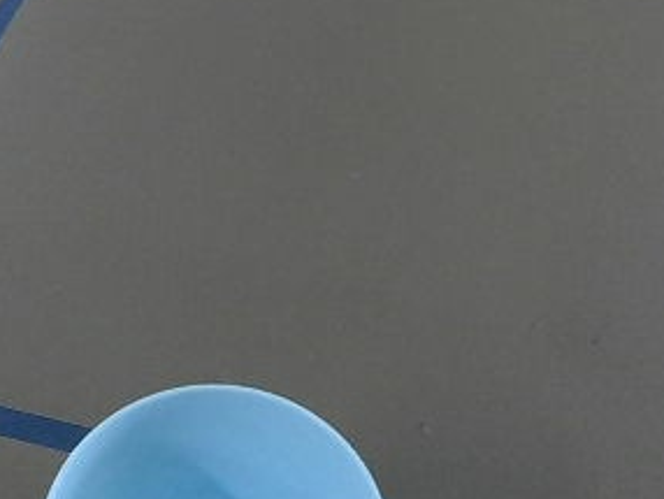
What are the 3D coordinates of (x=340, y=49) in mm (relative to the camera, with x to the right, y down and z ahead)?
(3, -85, 459)

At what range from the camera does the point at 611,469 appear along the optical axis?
0.348m

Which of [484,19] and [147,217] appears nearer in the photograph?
[147,217]

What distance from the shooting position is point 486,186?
1.367ft

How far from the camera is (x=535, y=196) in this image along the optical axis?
41.6 cm

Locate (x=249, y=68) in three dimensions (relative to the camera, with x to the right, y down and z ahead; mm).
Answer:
(-34, -76, 447)

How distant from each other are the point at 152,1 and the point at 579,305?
0.737 feet

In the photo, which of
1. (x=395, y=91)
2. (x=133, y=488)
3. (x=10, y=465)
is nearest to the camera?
(x=133, y=488)

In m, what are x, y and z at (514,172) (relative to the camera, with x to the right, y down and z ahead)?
(0.069, -0.030, 0.423)

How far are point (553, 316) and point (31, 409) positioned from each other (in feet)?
0.587

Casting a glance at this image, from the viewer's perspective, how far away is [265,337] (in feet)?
1.200

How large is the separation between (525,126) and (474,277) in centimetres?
8.2

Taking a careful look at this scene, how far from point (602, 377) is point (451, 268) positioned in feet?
0.205

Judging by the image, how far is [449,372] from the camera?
1.195 feet

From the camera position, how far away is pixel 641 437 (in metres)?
0.356

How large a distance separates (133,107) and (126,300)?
9.5 centimetres

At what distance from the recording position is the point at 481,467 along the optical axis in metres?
0.344

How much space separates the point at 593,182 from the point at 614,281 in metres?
0.047

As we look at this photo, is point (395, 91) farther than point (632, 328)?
Yes

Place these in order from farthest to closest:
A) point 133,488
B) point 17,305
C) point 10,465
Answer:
point 17,305 > point 10,465 > point 133,488

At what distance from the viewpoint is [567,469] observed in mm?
346

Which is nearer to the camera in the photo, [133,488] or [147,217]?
[133,488]

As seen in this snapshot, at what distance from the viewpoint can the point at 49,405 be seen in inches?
13.42
